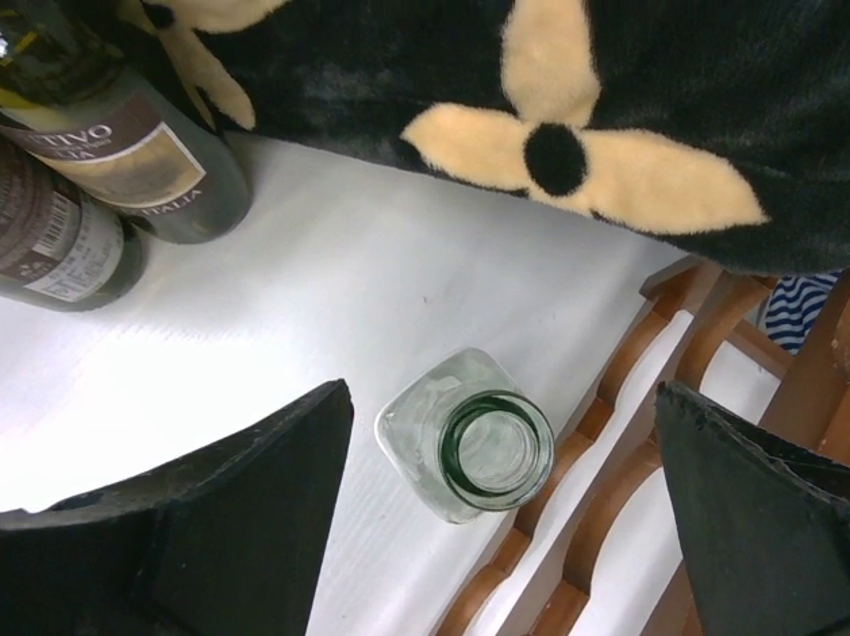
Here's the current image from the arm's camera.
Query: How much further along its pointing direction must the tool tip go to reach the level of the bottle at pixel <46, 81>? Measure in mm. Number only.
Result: 111
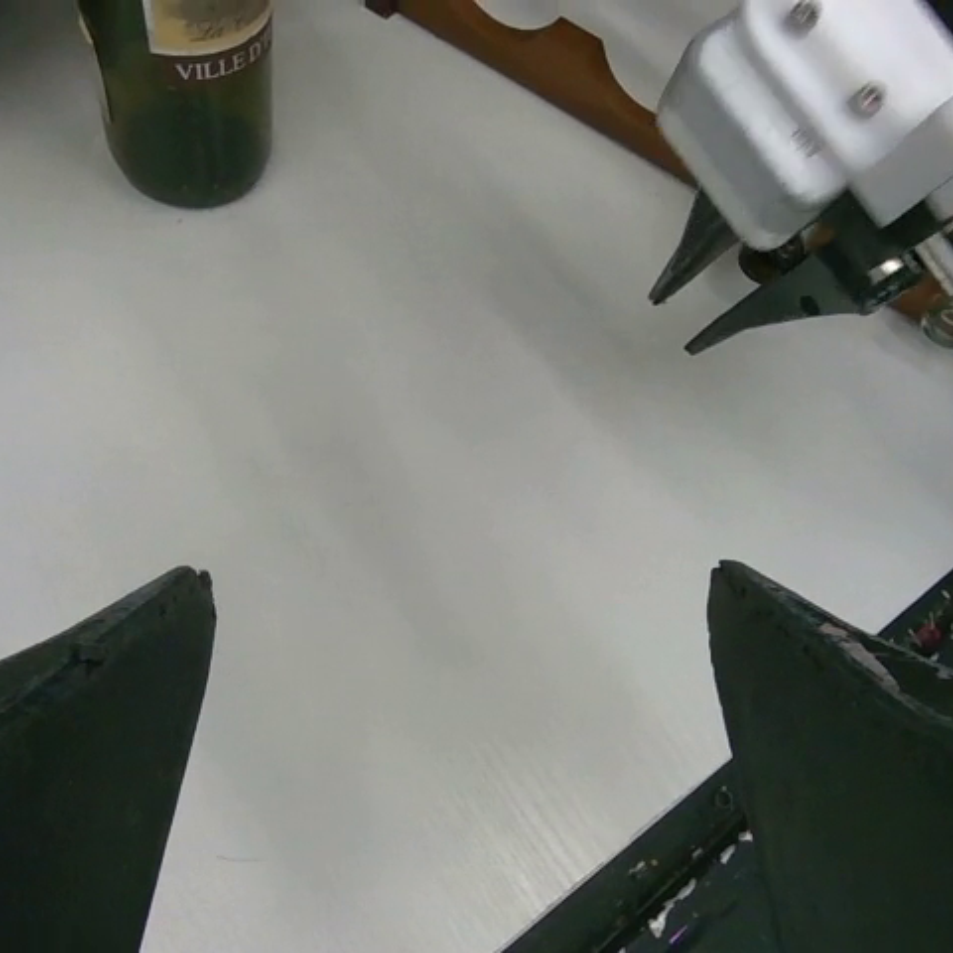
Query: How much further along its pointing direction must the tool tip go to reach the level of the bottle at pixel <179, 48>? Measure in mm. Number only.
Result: 245
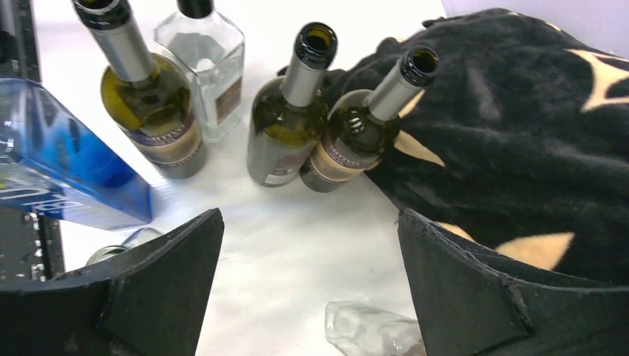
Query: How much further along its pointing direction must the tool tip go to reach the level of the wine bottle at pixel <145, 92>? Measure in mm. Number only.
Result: 137
